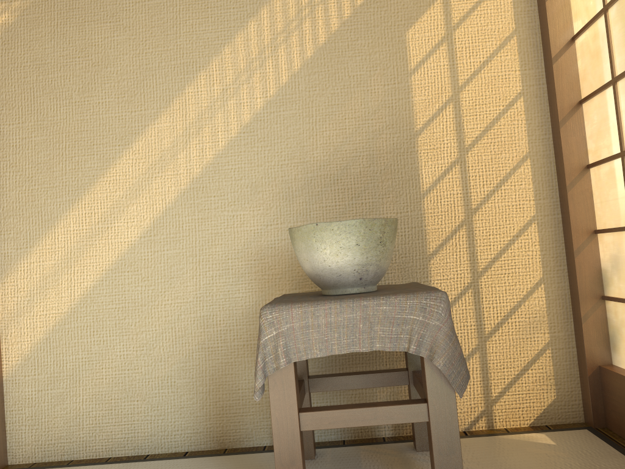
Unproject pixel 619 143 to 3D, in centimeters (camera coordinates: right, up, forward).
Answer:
(104, 31, 184)

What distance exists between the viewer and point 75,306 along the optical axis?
2.22 m

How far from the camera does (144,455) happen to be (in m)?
2.18

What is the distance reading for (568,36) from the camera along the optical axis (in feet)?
6.87

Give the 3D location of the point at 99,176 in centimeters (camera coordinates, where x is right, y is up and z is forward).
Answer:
(-88, 24, 224)

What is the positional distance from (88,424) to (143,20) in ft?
5.52

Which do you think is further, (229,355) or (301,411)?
(229,355)

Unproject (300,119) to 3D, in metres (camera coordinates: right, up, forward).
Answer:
(-0.05, 0.47, 2.21)

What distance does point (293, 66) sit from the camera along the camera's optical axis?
2222mm

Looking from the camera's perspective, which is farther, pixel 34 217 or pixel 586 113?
pixel 34 217

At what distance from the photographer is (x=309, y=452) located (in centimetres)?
194

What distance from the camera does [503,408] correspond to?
2.12 meters

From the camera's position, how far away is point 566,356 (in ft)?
6.93

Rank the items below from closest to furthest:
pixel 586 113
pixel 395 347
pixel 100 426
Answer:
pixel 395 347, pixel 586 113, pixel 100 426

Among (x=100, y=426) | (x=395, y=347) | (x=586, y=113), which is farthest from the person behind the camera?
(x=100, y=426)

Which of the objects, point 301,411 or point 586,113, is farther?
point 586,113

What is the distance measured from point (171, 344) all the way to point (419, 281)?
40.7 inches

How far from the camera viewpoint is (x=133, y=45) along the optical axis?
226 cm

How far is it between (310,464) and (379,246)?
0.83 m

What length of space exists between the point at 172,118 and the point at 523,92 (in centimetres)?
143

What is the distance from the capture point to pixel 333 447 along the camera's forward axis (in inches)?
80.4

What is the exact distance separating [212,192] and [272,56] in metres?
0.61

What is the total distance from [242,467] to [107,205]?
1.16 meters
